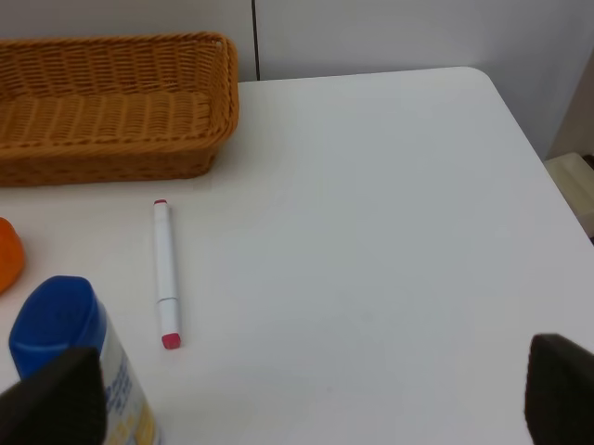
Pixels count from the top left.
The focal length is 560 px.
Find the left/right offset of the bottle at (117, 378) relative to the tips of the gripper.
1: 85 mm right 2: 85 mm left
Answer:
2: 85 mm left
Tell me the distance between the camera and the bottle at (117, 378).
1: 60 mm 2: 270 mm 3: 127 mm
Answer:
2: 270 mm
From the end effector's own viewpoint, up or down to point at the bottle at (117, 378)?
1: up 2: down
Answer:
2: down
